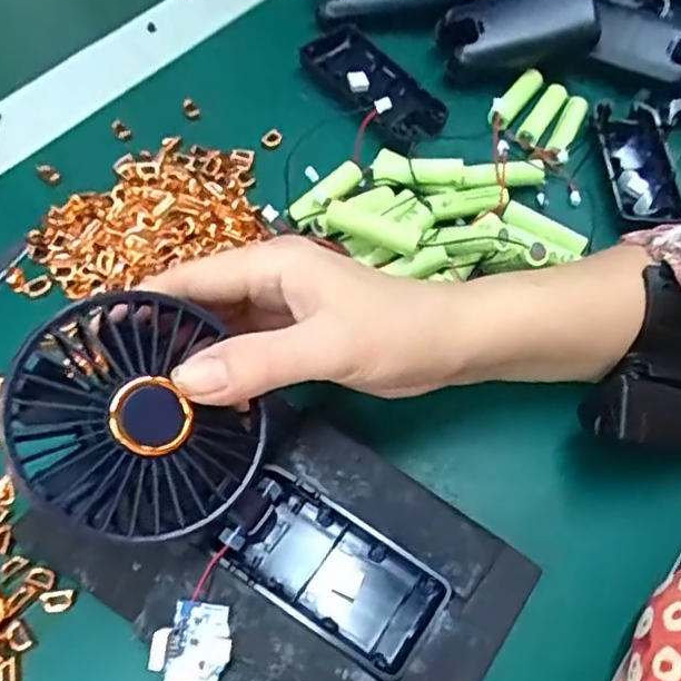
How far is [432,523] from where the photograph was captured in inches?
10.80

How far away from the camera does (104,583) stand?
0.274 metres

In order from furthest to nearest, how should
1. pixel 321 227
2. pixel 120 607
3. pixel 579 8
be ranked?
pixel 579 8 > pixel 321 227 > pixel 120 607

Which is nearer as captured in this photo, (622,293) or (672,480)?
(622,293)

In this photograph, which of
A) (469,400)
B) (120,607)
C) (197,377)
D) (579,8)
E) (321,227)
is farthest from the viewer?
(579,8)

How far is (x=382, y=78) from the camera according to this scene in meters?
0.451

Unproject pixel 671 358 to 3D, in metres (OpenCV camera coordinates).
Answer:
(0.159, 0.009, 0.305)

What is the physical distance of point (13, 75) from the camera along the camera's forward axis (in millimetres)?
668

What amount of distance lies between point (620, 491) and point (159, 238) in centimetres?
27.4

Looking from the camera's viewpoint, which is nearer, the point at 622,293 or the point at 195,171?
the point at 622,293

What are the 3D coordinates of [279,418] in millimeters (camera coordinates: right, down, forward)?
(-26, 35, 292)

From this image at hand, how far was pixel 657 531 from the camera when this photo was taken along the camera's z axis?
327 mm

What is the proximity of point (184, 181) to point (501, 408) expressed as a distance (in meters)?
0.213

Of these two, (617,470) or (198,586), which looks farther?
(617,470)

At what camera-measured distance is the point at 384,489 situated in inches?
10.94

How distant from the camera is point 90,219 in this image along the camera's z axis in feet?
1.217

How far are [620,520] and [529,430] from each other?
0.236 ft

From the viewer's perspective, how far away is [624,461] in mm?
327

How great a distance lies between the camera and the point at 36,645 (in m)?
0.267

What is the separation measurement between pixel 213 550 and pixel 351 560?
2.18 inches

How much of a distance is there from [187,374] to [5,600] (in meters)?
0.133

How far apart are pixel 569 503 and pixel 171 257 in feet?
0.800

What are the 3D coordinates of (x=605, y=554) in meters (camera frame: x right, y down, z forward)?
(0.140, 0.113, 0.329)
